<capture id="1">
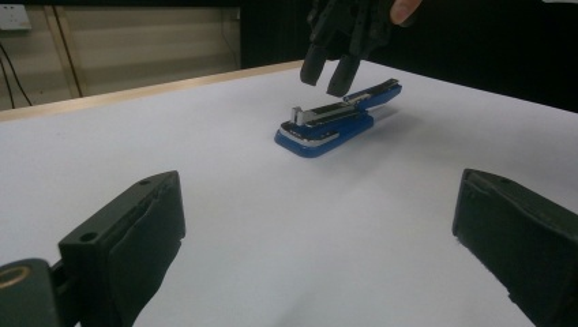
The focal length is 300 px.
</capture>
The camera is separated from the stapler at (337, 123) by 13.2 inches.
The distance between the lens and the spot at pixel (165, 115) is 14.1 inches.
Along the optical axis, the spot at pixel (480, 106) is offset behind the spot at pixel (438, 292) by 11.7 inches.
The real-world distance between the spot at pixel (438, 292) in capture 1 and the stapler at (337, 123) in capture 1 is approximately 8.0 inches.
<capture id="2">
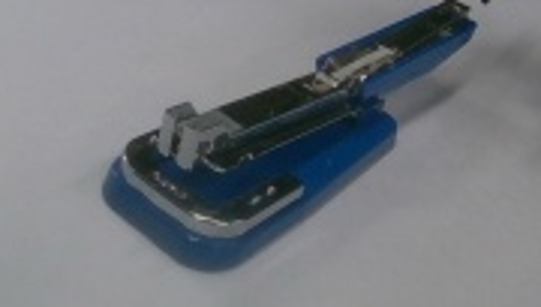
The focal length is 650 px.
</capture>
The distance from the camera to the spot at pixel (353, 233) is 9.5 inches.
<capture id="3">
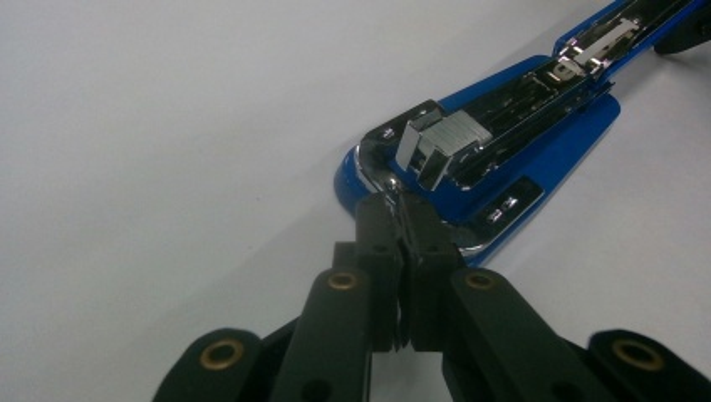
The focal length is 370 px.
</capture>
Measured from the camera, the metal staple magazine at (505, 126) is 4.4 inches away.
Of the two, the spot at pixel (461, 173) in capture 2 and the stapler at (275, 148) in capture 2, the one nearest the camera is the stapler at (275, 148) in capture 2.
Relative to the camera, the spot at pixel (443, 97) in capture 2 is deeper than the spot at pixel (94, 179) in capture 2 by 4.8 inches.
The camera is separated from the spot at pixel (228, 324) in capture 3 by 3.9 inches.
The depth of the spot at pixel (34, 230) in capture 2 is 7.9 inches.
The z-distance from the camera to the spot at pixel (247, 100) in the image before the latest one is 9.2 inches.
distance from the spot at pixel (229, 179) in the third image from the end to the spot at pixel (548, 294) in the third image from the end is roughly 8.8 inches
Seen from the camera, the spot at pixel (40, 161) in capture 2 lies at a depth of 9.1 inches.
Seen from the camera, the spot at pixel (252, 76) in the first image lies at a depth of 20.1 inches.
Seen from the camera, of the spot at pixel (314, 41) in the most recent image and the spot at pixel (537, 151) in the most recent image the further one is the spot at pixel (314, 41) in the most recent image.
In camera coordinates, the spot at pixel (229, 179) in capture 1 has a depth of 10.2 inches.
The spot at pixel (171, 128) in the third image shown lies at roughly 5.3 inches from the camera.
